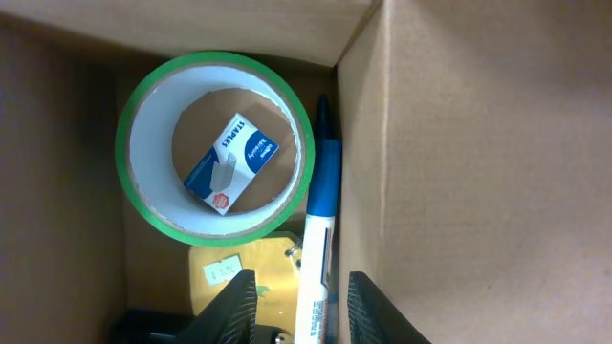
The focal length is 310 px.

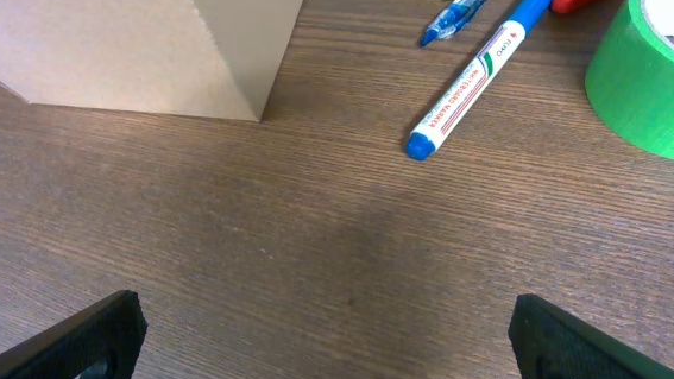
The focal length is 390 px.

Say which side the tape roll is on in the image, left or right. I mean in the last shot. Right.
